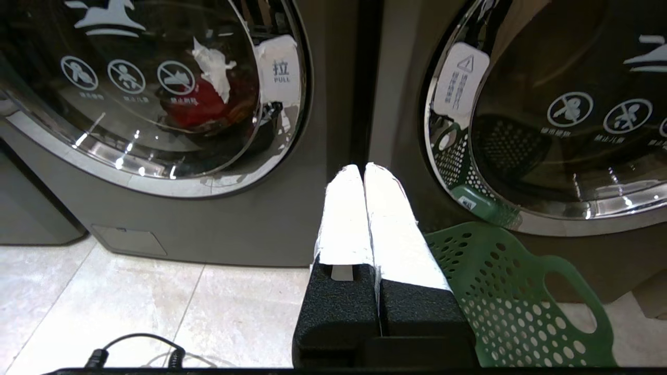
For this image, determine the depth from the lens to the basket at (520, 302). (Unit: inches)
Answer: 24.8
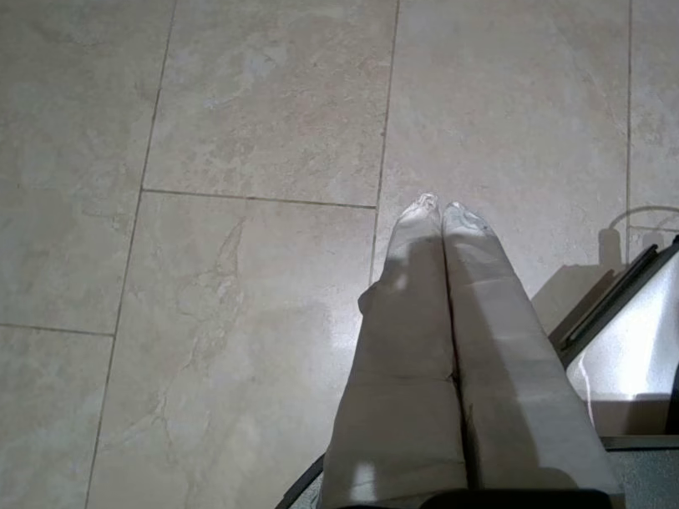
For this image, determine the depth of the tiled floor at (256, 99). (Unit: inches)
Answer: 31.8
